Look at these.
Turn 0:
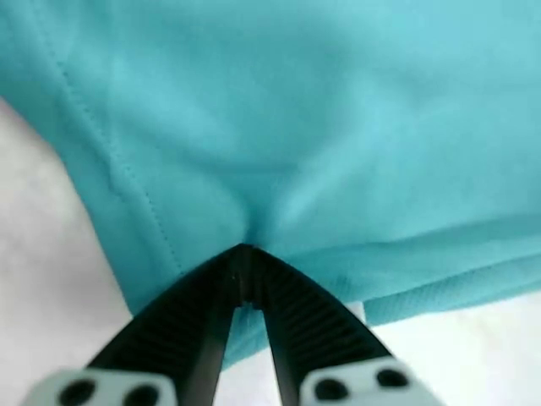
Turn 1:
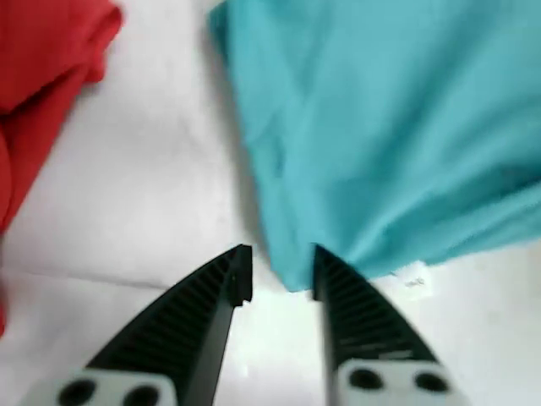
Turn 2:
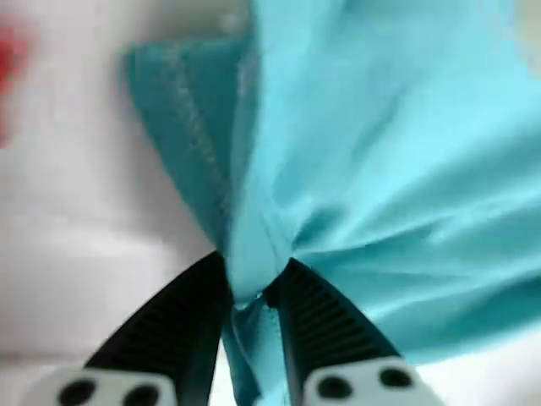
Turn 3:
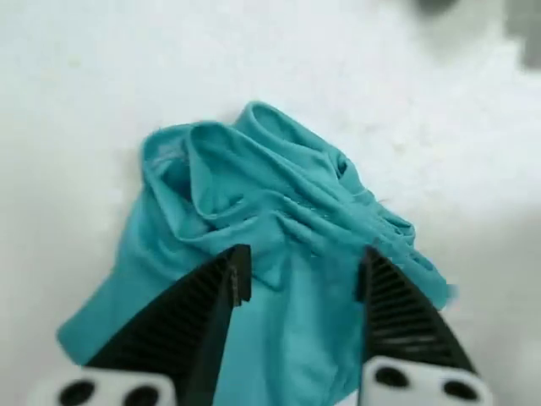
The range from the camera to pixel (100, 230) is 0.22 metres.
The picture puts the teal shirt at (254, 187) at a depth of 0.18 metres.
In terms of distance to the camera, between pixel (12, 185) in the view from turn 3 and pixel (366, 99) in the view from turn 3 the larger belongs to pixel (12, 185) in the view from turn 3.
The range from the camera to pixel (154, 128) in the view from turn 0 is 0.11 metres.
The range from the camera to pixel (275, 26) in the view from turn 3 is 0.20 metres.
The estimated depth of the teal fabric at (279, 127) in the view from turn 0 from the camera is 0.11 metres.
